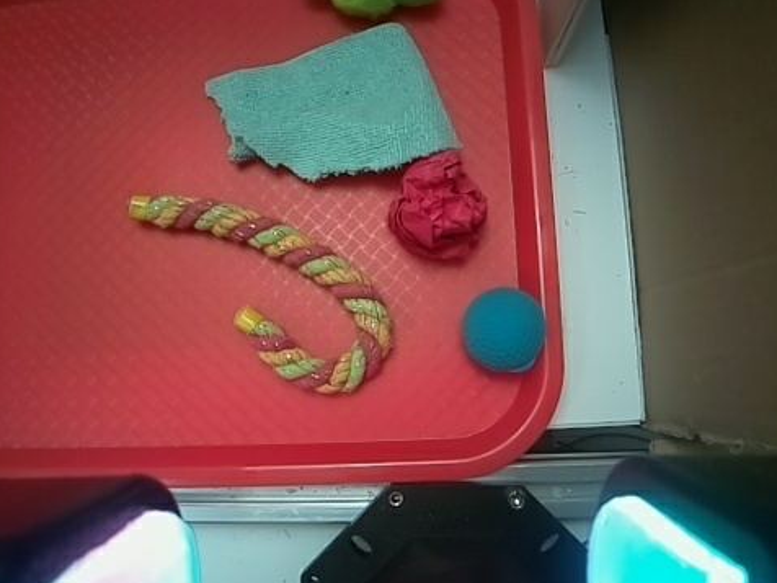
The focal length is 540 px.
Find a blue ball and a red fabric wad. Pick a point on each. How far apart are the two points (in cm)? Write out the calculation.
Blue ball: pixel (506, 329), depth ≈ 27.4 cm
Red fabric wad: pixel (439, 206), depth ≈ 26.7 cm
Difference in the image plane ≈ 7.0 cm
Depth difference = 27.4 − 26.7 = 0.7 cm
Straight-line distance = √(difference in the image plane² + depth difference²) = √(7.0² + 0.7²) = 7.0 cm
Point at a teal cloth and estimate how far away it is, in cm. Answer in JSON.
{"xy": [338, 102], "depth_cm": 30.3}
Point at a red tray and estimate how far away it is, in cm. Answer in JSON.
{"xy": [30, 242], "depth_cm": 30.8}
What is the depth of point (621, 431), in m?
0.295
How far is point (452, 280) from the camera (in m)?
0.302
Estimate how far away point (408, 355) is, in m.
0.298
